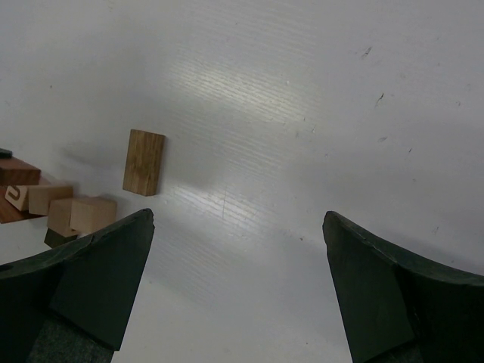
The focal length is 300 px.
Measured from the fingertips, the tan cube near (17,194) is 11.6 inches away.
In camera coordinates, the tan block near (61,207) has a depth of 11.6 inches.
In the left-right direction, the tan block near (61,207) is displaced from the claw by 7.2 inches left.
